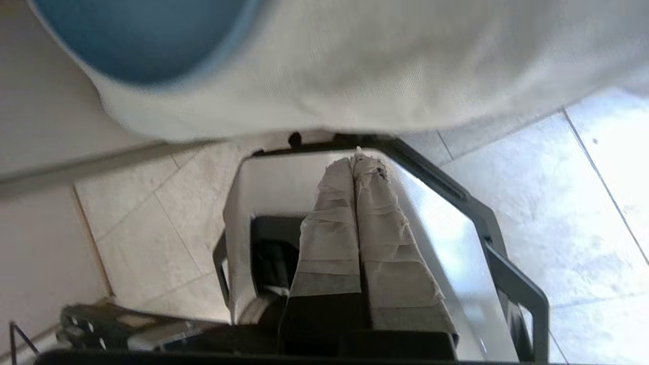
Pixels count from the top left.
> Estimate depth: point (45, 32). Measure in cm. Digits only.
22.5
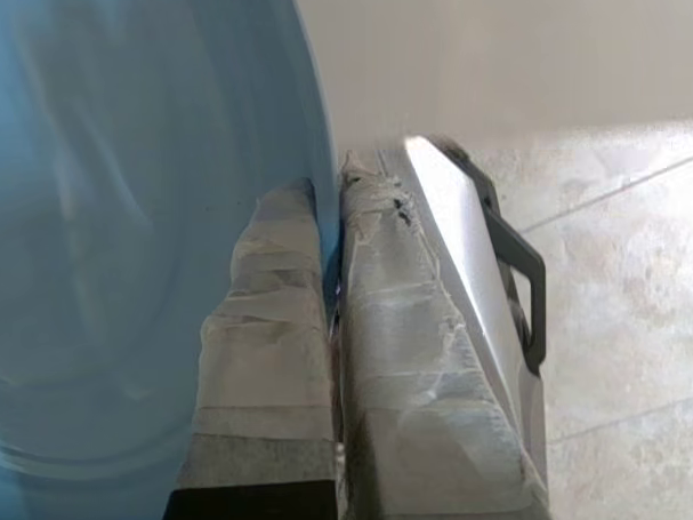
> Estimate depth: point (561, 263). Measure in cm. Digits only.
110.9
